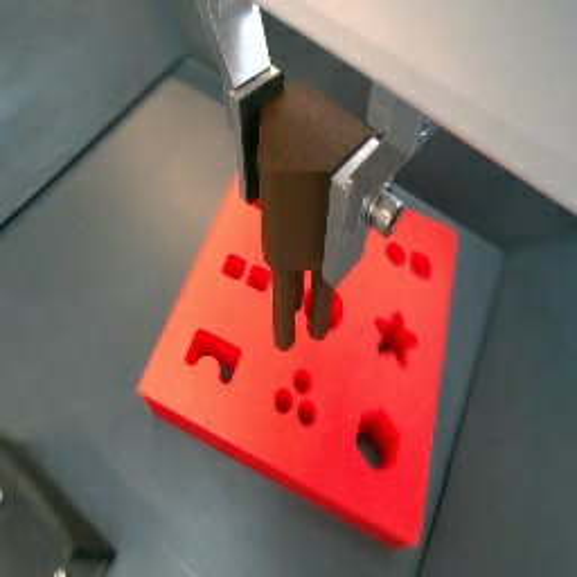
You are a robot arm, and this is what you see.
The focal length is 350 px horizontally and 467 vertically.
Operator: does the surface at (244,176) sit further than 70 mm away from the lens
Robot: Yes.
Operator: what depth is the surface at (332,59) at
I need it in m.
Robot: 0.420 m.
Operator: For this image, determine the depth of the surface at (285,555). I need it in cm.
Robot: 28.4 cm.
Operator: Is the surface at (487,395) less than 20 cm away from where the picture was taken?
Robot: No.
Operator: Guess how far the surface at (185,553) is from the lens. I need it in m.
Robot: 0.281 m.
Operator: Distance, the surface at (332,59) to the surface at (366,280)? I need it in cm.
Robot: 22.1 cm.
